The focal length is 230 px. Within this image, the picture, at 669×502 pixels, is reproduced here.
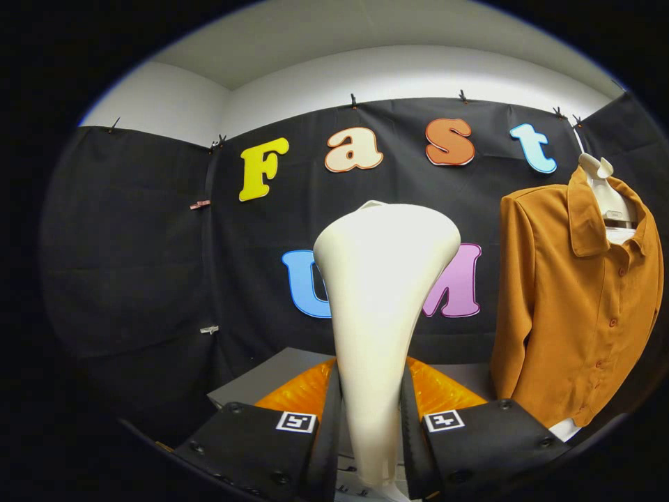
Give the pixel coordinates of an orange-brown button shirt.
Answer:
(575, 293)

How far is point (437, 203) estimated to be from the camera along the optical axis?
72.0 cm

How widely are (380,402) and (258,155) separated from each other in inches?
45.09

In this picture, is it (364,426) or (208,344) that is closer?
(364,426)

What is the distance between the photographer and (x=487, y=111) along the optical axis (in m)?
0.623

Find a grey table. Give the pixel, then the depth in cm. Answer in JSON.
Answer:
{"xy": [268, 376], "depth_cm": 43.4}

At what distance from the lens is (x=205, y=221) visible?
1.083m

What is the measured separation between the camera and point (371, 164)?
0.807 metres

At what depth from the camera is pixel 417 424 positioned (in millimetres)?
57

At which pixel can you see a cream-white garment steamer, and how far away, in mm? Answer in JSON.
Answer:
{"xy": [377, 307], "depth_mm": 112}

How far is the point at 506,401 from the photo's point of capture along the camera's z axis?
0.050m

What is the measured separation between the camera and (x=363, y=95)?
82.3 cm

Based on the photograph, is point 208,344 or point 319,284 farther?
point 208,344

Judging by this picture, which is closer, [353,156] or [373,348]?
[373,348]

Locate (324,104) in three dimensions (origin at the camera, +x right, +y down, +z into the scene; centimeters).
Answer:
(-8.6, -80.2, 88.4)

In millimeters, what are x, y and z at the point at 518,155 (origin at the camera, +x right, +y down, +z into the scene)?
(680, -445, 586)

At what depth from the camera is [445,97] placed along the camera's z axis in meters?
0.686

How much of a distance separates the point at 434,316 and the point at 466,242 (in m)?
0.316

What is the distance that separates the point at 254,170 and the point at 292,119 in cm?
33.4

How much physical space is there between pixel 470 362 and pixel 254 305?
0.994m
